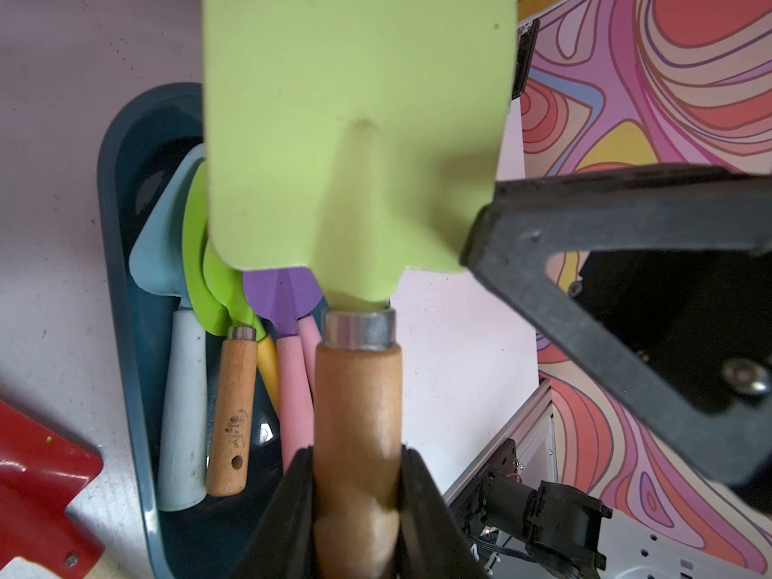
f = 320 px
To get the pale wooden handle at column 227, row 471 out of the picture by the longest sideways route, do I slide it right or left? right
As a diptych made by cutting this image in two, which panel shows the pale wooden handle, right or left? left
